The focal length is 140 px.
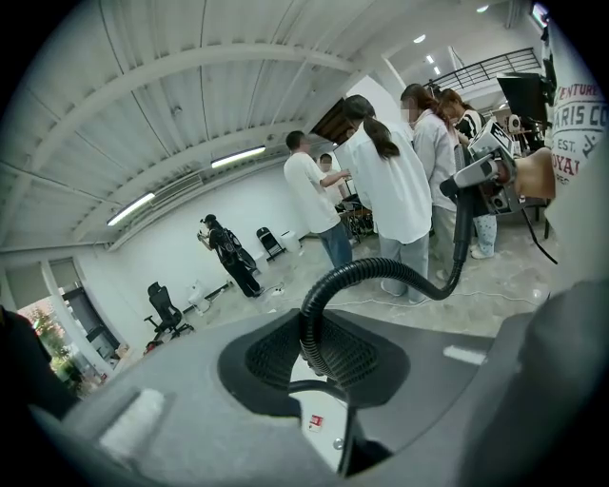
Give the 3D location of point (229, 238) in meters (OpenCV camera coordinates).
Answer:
(-1.241, -0.034, 2.219)

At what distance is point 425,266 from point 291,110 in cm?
321.4

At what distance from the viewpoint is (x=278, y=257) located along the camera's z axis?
3920mm

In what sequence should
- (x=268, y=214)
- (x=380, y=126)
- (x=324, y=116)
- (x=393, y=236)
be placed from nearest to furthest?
(x=380, y=126), (x=393, y=236), (x=324, y=116), (x=268, y=214)

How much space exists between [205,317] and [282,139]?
434.3 cm

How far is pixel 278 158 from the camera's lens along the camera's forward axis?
12.040ft

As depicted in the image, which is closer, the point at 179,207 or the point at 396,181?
the point at 396,181

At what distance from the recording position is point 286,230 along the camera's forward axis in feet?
13.724

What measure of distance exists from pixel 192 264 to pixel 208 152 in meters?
2.578

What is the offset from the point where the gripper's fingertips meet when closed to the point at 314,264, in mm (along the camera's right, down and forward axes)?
(168, 394, 2465)

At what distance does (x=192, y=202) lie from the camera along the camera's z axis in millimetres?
2928

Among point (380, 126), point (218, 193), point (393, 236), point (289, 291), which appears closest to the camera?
point (380, 126)

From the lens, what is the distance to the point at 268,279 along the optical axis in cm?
285.7

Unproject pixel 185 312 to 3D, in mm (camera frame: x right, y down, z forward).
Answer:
(-3078, 1862, 2827)

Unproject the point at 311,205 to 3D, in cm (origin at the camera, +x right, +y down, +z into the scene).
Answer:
(6.4, -32.1, 131.2)

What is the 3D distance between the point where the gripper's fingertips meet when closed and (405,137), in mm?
933

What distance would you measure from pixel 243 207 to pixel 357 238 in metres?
2.892

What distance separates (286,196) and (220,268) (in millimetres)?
2728

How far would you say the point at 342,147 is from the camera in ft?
11.484

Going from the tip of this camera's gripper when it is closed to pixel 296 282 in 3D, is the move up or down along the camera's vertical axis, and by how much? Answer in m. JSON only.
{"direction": "down", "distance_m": 0.630}

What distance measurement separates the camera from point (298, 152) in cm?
121.6

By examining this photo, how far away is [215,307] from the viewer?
263.1cm

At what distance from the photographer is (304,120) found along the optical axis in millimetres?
2628

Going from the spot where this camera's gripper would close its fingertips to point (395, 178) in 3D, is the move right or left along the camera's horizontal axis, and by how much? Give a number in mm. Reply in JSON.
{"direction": "right", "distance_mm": 463}

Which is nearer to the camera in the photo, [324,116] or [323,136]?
[324,116]

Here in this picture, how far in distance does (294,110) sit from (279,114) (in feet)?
1.042
